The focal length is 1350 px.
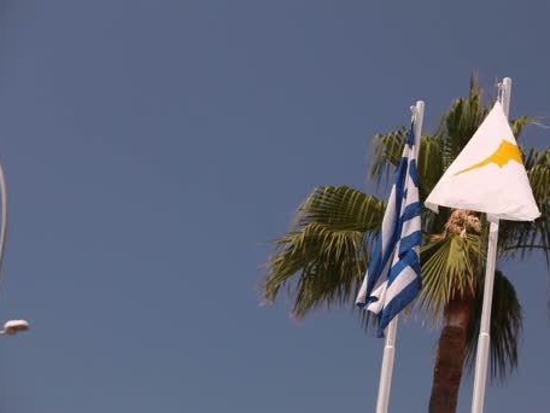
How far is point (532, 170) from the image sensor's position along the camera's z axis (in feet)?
56.0

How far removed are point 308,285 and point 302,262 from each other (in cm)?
31

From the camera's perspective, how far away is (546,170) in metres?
16.9

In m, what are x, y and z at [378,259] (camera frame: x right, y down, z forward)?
(1.30, 0.66, 16.88)

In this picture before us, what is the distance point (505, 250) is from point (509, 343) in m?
1.22

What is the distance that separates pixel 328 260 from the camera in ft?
57.3

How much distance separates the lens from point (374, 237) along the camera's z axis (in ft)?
59.1

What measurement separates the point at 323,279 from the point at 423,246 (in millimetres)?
1364

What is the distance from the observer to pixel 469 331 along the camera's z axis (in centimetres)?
1765

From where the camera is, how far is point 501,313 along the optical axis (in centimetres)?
1764

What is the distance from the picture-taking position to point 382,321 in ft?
55.0

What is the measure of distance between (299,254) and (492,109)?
308 centimetres

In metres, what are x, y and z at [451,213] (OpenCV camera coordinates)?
(2.33, 0.09, 17.73)

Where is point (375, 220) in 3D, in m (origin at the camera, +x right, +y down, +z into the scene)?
(1.35, 0.19, 17.97)

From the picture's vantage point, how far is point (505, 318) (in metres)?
17.6

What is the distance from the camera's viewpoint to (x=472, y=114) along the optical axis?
1782cm

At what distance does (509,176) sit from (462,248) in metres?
1.17

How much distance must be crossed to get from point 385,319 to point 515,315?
203cm
